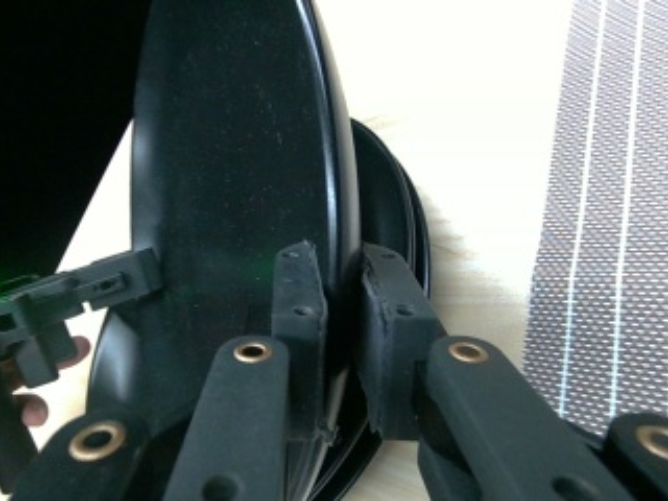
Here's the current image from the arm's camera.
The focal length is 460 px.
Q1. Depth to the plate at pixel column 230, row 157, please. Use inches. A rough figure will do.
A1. 7 inches

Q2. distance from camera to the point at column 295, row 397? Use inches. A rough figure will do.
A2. 3 inches

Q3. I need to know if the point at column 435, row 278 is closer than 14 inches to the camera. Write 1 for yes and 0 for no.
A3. 1

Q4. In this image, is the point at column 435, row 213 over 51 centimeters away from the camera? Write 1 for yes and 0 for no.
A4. 0

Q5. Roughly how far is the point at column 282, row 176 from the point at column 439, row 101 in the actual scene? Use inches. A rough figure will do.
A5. 5 inches

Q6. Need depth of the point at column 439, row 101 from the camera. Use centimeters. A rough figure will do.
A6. 23 centimeters

